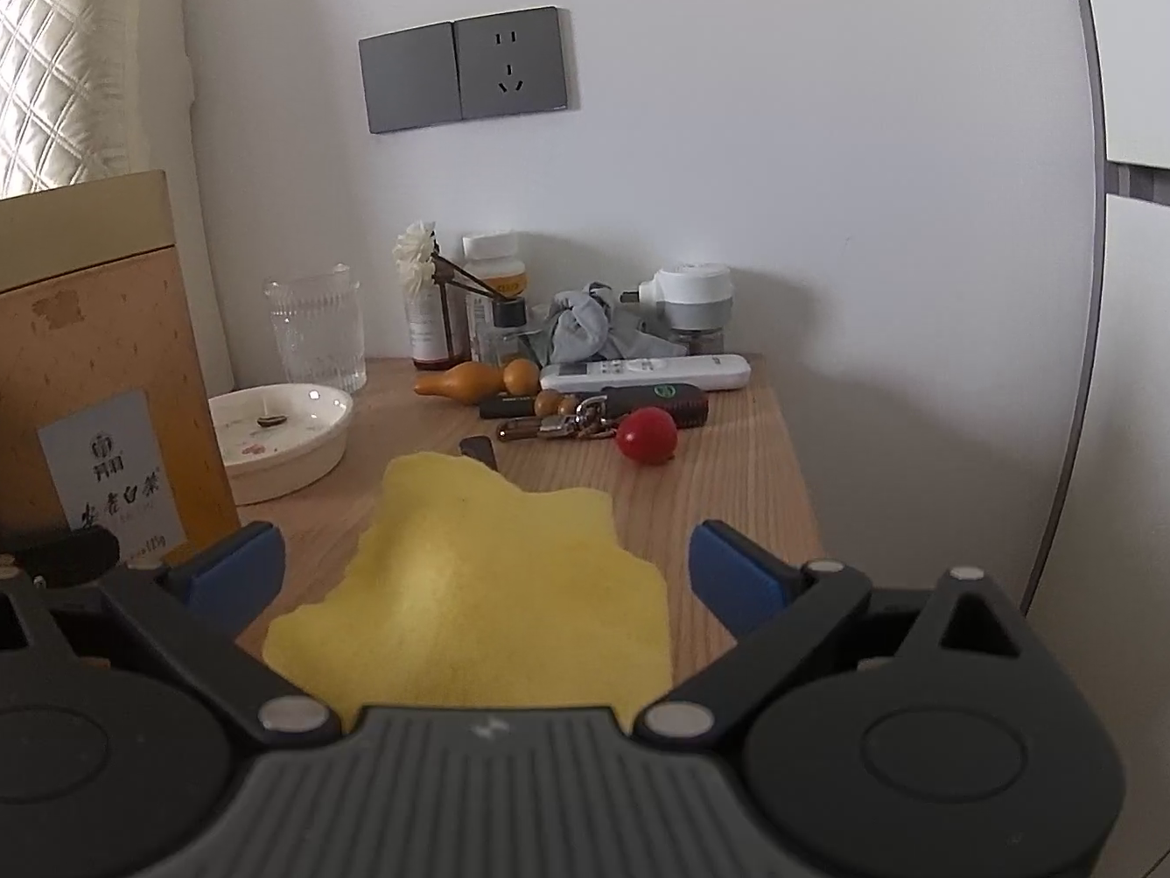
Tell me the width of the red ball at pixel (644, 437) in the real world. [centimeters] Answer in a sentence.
The true width of the red ball at pixel (644, 437) is 3.3 centimeters.
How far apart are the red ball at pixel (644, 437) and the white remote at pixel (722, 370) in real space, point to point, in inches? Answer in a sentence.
distance from the red ball at pixel (644, 437) to the white remote at pixel (722, 370) is roughly 5.1 inches
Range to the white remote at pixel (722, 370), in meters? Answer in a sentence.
The white remote at pixel (722, 370) has a depth from the camera of 0.435 meters.
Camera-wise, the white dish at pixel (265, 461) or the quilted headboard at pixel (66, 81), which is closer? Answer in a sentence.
Comparing the white dish at pixel (265, 461) with the quilted headboard at pixel (66, 81), the nearer to the camera is the white dish.
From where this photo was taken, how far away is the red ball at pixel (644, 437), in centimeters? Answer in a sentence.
Measured from the camera, the red ball at pixel (644, 437) is 33.7 centimeters away.
